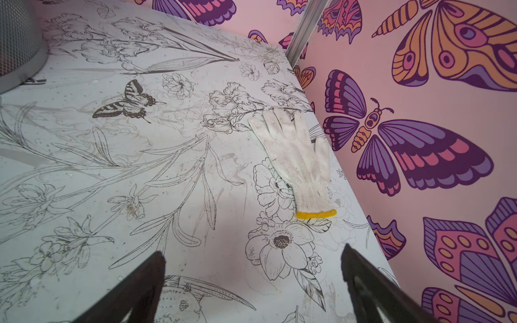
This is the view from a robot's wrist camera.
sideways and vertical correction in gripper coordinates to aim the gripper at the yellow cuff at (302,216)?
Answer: 0.067 meters right, then 0.096 meters down
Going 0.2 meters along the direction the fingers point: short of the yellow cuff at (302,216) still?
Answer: No
